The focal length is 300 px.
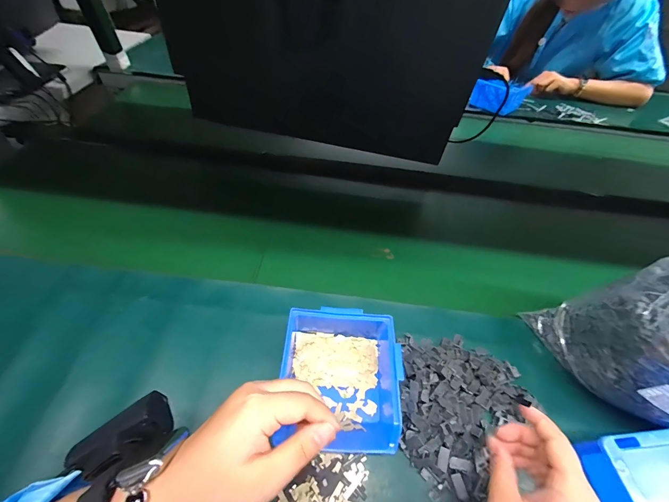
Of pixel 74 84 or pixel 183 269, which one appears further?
pixel 74 84

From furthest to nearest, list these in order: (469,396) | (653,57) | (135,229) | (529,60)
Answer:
(529,60) → (653,57) → (135,229) → (469,396)

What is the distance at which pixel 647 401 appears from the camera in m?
0.303

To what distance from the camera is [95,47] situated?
0.834 metres

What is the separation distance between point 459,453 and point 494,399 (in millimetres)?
78

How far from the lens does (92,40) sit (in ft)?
2.714

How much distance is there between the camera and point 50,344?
1.183 ft

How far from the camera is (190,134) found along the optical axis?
26.41 inches

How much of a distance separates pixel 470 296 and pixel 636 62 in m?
1.052

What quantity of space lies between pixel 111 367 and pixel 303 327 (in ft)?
0.762

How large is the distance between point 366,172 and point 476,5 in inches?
12.72

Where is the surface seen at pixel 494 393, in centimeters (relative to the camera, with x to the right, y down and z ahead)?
(18.8, 16.8, 35.3)

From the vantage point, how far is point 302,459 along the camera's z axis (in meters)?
0.202

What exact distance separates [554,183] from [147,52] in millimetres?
1274

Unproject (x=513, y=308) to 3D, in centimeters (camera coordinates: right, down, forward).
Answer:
(26.8, 8.6, 44.8)

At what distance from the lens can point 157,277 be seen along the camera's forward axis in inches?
16.55

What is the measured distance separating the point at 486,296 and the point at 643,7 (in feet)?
3.633

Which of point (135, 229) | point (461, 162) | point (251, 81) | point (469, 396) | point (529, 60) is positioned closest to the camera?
point (469, 396)

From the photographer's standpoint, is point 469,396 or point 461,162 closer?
point 469,396

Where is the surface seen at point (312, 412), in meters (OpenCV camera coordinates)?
(-0.016, 0.117, 0.217)

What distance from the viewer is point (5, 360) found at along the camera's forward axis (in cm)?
35.2

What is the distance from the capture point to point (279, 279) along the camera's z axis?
1.525 ft

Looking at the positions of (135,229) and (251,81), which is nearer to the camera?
(135,229)
